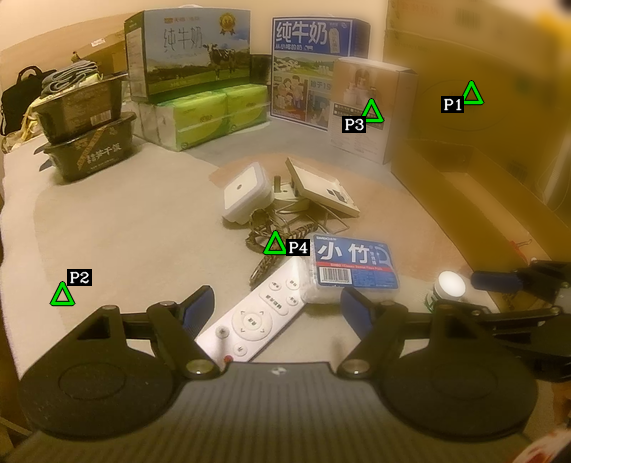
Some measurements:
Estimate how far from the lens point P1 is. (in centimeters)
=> 37.2 cm or so.
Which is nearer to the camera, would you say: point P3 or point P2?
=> Point P2 is in front.
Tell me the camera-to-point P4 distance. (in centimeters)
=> Depth: 25.8 cm.
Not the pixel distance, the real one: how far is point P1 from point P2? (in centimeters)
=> 71.3 cm or so.
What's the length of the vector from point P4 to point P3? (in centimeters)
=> Looks like 32.2 cm.
